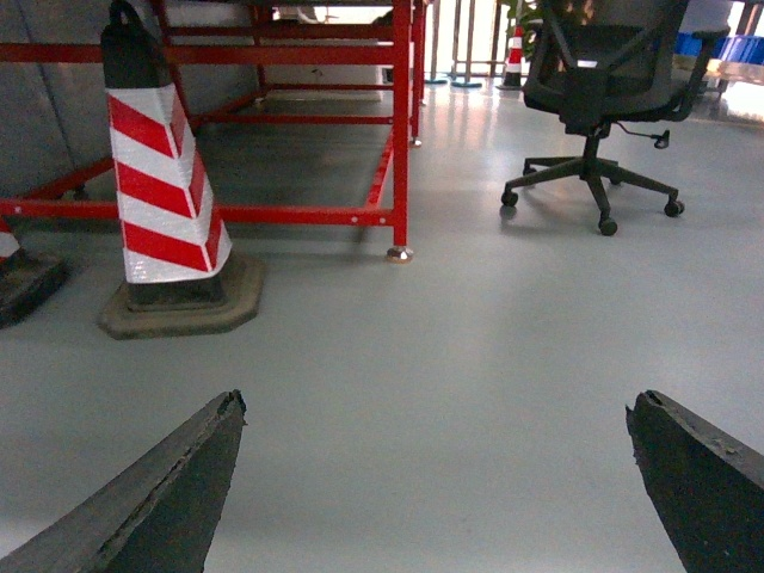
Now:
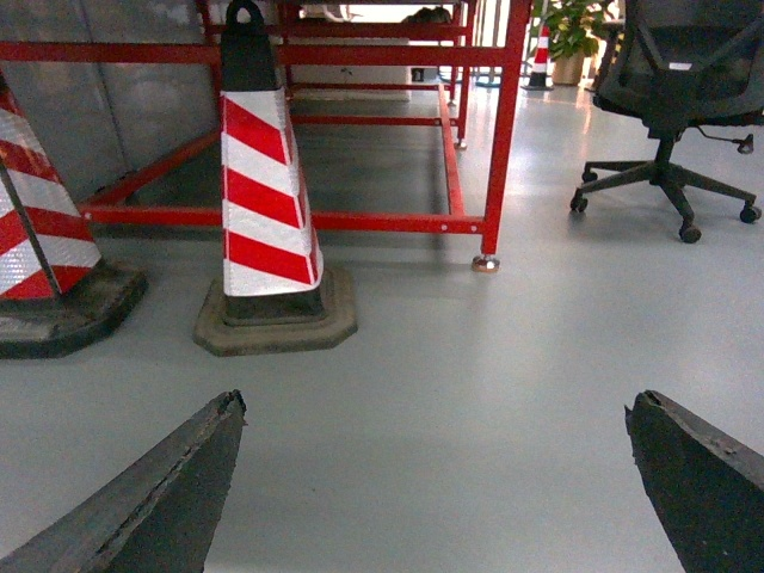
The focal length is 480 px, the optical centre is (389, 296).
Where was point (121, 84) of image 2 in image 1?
[66, 84]
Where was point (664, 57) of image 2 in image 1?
[574, 55]
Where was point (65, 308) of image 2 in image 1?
out of view
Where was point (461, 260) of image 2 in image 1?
[377, 252]
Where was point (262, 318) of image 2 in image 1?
[162, 304]
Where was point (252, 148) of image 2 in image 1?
[139, 142]
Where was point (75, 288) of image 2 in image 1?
out of view
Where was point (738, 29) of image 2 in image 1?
[640, 29]
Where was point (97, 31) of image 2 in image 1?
[36, 33]
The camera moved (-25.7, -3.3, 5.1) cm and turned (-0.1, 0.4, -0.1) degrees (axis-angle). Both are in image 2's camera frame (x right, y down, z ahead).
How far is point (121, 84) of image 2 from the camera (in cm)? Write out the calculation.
Same point in image 1: (66, 84)
Lens distortion: small
With the camera's turn undone = (66, 84) rotated by (0.1, -0.4, 0.1) degrees = (61, 81)
Disparity in x = 61 − 121 = -60 px
Pixels from centre = 61 − 389 = -328 px
Depth = (focal length × move right − pixels from centre × move ahead) / disparity = (480 × (-25.7) − (-328) × 5.1) / (-60) = (-12336 − (-1672.8)) / (-60) = -10663.2 / (-60) = 177.7 cm
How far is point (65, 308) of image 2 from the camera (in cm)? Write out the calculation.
Same point in image 1: out of view, so can't triangulate
Depth ≈ 105.1 cm
